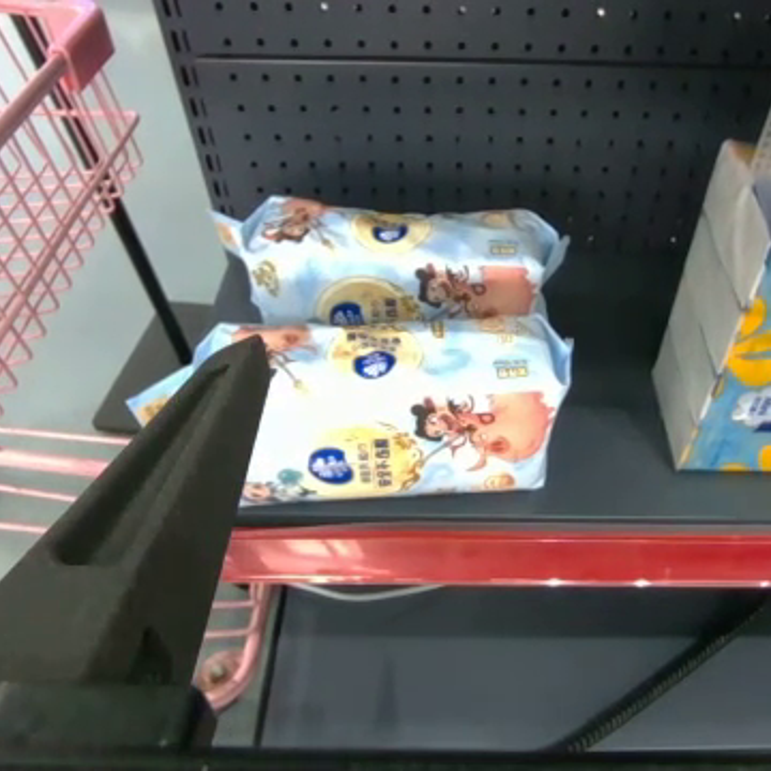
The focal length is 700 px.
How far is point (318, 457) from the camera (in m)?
0.419
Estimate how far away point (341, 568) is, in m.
0.462
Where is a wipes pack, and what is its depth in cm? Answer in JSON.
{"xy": [412, 403], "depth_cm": 39.8}
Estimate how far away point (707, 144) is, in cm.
56.6
